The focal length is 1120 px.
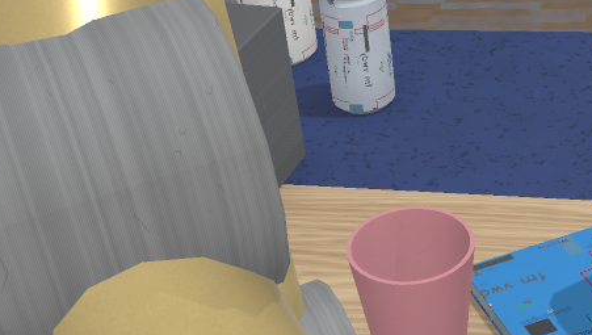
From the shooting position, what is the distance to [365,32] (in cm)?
100.2

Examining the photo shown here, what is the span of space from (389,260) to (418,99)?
0.341 m

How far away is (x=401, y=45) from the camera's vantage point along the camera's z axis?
3.803 ft

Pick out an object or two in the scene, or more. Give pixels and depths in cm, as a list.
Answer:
- jar [356, 36]: 100.3 cm
- cup [422, 309]: 68.5 cm

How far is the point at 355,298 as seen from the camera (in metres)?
0.829

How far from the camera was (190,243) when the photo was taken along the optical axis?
0.285 meters

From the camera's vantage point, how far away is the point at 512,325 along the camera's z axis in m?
0.759

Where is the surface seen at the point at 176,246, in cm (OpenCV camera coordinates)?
(-3.0, 2.0, 28.4)

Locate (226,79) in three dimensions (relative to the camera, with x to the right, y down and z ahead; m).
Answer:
(-0.017, -0.022, 0.285)

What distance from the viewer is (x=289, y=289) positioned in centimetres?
52.0

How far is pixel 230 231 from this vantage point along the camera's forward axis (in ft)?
0.943

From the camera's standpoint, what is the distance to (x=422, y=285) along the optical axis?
671mm
